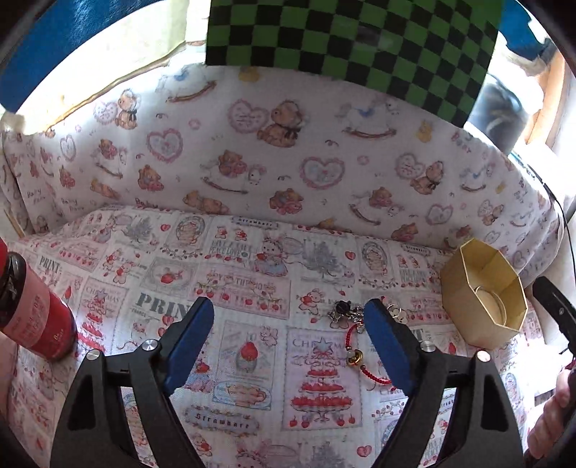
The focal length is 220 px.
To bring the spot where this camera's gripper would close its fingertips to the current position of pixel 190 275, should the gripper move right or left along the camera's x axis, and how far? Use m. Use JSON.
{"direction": "left", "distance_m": 0.073}

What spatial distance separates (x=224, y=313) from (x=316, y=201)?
0.395 ft

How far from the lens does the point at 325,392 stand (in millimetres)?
117

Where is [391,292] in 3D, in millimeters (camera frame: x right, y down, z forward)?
(94, 47, 178)

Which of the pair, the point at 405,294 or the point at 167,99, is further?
the point at 405,294

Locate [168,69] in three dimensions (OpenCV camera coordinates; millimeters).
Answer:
(-83, -120, 104)

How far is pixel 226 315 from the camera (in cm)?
14.1

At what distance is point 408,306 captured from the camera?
0.556 ft

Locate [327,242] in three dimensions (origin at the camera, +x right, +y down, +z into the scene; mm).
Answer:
(38, 2, 203)

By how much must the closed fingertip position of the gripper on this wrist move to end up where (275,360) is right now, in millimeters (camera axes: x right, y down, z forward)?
(-7, 42, -3)

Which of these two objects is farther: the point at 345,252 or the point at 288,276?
the point at 345,252

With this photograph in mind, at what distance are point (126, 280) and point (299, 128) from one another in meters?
0.175

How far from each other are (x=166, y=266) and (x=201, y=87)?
138 mm

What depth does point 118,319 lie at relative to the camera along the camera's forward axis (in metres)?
0.119

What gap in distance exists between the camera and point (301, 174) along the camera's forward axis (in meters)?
0.172

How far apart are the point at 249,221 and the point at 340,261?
9.1 cm

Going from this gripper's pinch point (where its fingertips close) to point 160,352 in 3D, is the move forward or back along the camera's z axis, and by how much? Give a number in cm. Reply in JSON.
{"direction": "back", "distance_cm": 6.8}

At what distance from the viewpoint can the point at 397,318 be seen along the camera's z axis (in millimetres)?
159

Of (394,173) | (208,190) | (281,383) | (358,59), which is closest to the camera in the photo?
(358,59)

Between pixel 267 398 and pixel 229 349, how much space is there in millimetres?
40

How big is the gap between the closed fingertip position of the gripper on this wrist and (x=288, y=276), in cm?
4.4

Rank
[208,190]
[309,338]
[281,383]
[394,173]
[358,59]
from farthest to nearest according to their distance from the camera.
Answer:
[208,190] → [394,173] → [309,338] → [281,383] → [358,59]

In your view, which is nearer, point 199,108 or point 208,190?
point 199,108

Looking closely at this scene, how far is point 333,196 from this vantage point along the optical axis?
18.7 centimetres

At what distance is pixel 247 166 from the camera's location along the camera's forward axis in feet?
0.546

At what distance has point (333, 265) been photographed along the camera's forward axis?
0.188 m

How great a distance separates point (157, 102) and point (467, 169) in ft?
0.880
